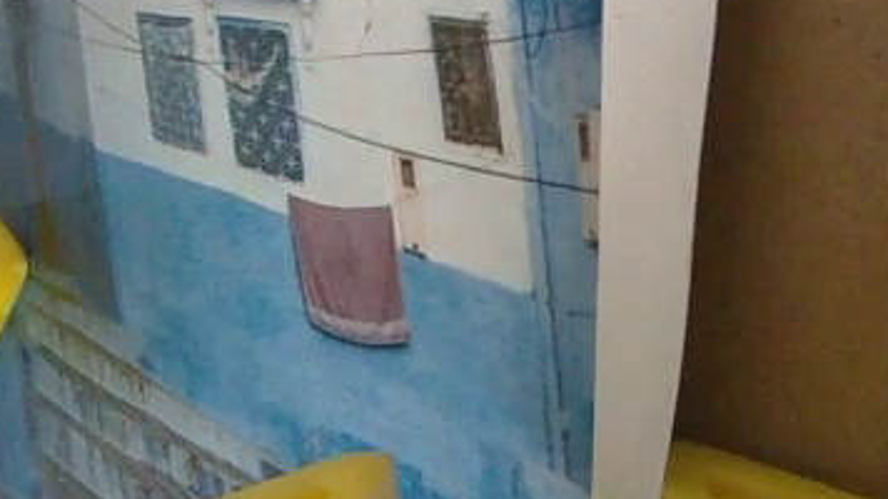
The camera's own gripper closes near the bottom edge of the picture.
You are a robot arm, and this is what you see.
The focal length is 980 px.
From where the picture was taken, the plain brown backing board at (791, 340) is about 8.4 centimetres away.
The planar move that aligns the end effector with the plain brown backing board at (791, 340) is 2.4 centimetres right and 1.9 centimetres up.
